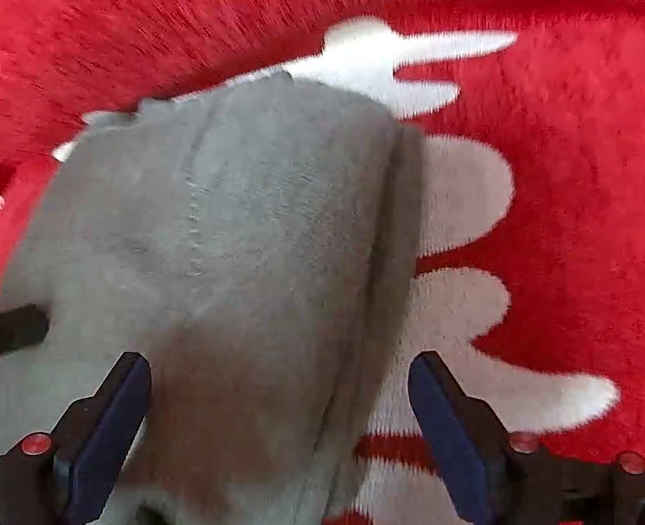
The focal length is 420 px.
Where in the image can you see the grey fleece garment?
(235, 262)

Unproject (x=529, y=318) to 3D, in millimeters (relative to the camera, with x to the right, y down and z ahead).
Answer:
(72, 20, 132)

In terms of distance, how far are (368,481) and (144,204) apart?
0.14 m

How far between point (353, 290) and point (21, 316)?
13.7 cm

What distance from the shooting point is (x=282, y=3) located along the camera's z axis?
0.609 ft

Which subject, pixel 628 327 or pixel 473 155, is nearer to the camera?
pixel 628 327

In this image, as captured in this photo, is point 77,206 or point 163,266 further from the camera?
point 77,206

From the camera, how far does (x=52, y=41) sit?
0.639 ft

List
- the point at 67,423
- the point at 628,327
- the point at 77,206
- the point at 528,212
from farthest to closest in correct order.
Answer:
the point at 77,206 → the point at 528,212 → the point at 628,327 → the point at 67,423

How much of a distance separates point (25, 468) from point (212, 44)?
0.22 meters

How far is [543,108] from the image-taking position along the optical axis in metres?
0.17

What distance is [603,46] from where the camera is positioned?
0.17 metres

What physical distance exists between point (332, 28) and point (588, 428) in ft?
0.73

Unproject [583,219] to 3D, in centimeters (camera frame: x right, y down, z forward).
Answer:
(10.0, -1.5, 13.9)

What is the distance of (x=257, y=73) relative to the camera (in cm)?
24.1

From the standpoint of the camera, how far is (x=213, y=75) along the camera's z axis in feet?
0.78

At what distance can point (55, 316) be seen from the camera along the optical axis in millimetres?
156

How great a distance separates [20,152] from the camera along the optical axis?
304 millimetres
